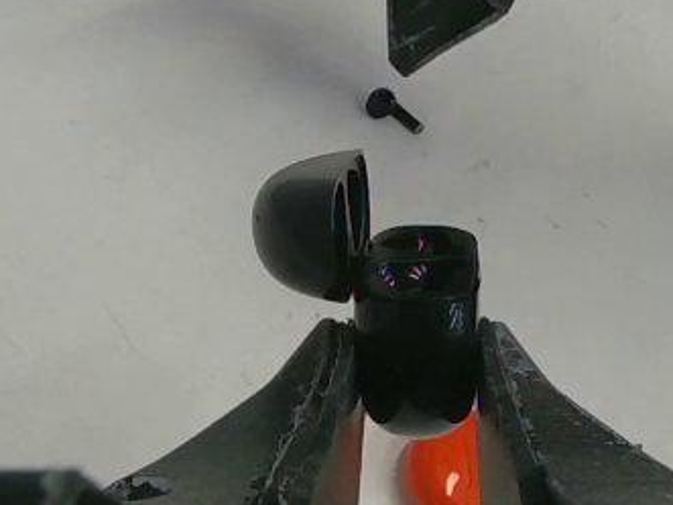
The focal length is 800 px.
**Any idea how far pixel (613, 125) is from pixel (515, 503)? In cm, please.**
43.3cm.

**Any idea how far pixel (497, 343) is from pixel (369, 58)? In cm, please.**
34.9cm.

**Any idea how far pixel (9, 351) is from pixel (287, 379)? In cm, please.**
21.5cm.

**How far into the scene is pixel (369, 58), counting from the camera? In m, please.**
0.452m.

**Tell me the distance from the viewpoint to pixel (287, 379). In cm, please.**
11.1cm.

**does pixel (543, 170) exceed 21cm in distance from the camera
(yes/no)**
Yes.

